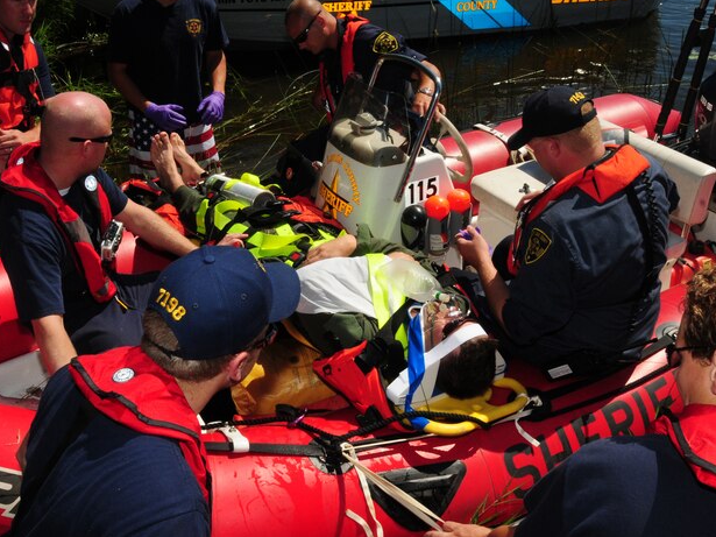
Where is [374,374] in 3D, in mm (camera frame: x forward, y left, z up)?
(2600, -52, -341)

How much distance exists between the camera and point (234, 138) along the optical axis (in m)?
6.51

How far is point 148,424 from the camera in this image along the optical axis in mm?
1491

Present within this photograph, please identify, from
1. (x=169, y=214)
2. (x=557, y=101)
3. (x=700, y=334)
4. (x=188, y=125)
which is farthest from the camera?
(x=188, y=125)

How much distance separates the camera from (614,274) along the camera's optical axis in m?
2.58

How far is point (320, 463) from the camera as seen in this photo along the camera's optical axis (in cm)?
254

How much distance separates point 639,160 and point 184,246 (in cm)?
172

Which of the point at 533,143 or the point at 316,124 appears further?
the point at 316,124

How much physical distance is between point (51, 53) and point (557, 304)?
641cm

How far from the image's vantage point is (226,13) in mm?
7695

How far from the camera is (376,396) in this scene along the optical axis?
2621mm

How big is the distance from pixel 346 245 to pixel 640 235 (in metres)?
1.06

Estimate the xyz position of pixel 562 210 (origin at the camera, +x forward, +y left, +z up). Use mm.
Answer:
(2540, -644, 183)

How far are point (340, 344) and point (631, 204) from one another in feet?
3.42

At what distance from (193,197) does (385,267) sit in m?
1.09

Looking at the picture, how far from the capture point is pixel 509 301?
2763mm

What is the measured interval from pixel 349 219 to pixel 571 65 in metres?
6.00

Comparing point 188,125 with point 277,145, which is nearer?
point 188,125

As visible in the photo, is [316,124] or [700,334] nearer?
[700,334]

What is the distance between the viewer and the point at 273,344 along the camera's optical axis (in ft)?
9.69

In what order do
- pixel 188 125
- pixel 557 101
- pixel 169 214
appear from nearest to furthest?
pixel 557 101 < pixel 169 214 < pixel 188 125

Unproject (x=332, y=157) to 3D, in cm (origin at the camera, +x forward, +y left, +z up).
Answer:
(351, 11, 48)

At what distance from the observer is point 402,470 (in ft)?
8.51
